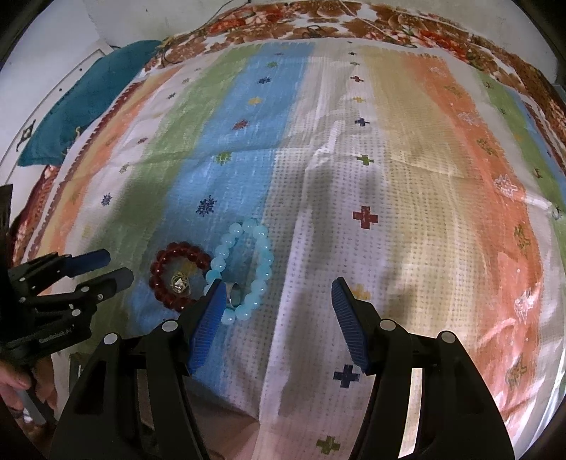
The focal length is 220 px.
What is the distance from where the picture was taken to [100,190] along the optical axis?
0.815 ft

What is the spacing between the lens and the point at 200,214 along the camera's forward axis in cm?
19.4

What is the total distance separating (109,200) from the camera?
235 millimetres

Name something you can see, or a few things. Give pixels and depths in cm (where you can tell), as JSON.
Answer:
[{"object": "light blue bead bracelet", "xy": [244, 268]}, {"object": "dark red bead bracelet", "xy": [157, 267]}, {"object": "teal cloth", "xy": [81, 105]}, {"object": "striped cloth", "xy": [389, 176], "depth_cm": 16.9}, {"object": "silver ring", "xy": [233, 295]}]

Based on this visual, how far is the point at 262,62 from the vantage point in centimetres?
31.5

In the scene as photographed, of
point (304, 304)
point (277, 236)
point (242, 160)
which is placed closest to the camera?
point (304, 304)

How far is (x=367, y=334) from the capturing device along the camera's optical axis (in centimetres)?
7.0

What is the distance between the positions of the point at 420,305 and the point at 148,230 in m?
0.257

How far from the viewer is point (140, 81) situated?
0.469 m

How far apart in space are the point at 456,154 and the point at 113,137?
57.6cm

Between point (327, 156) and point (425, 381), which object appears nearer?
point (425, 381)

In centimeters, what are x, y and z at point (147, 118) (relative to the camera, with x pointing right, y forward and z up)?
(-25.3, 31.0, 21.3)

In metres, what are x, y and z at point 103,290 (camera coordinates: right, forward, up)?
(-0.131, 0.115, -0.043)

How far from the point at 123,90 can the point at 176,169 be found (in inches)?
24.35

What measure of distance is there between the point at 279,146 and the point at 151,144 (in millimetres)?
211

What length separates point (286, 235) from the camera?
6.55 inches

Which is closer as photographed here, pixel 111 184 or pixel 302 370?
pixel 302 370

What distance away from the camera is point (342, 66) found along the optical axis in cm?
26.9
